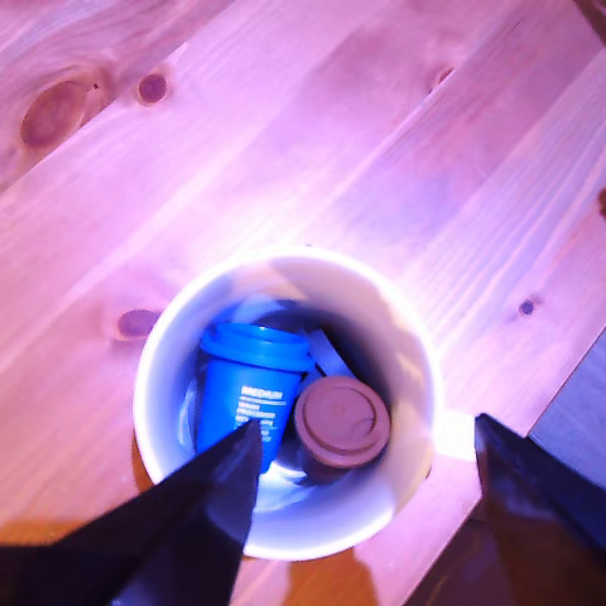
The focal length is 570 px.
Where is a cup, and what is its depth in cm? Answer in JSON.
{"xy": [256, 362], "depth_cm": 17.1}
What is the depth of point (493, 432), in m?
0.12
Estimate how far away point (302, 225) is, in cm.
24.8
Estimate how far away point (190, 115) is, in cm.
24.9
